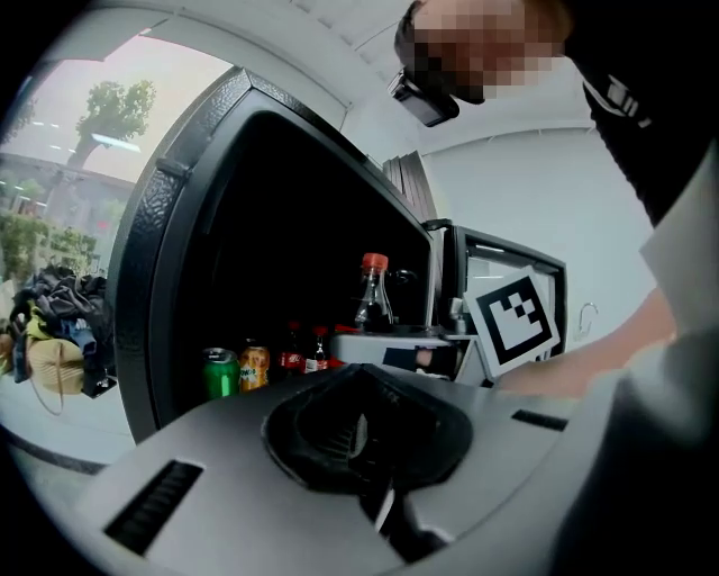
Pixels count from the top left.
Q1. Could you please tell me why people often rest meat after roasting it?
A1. Resting lets the juices settle back through the meat so it stays moist when it is sliced.

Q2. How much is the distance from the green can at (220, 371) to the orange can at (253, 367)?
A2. 8.0 cm

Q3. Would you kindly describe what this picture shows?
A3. A fisheye view from a gripper shows an open black cabinet holding drink cans and bottles, with a person's arm and a square black-and-white marker on the right and a window on the left.

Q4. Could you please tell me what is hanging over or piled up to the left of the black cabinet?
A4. A pile of dark clothes or fabric with a tan woven bag is to the left of the black cabinet.

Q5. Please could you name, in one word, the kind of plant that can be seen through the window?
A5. Tree

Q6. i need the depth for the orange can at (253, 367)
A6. 24.3 cm

